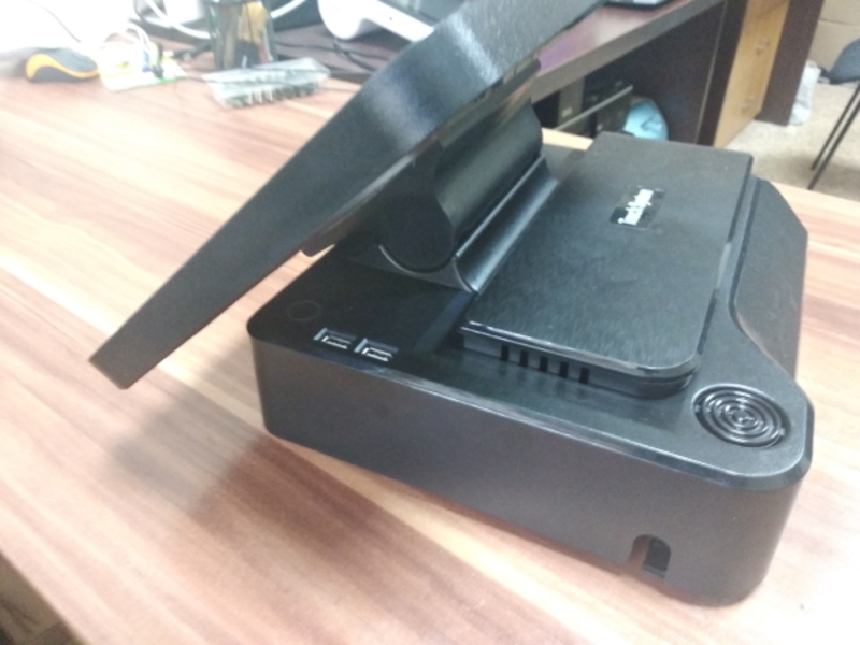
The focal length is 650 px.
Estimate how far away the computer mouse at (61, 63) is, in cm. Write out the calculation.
Edges: (25, 64), (96, 65)
Physical span ≈ 9.9 cm
Span in pixels = √((96 - 25)² + (65 - 64)²) = 71 px
Distance from the camera = focal length × physical span / span in pixels = 650 × 9.9 / 71 = 90.6 cm
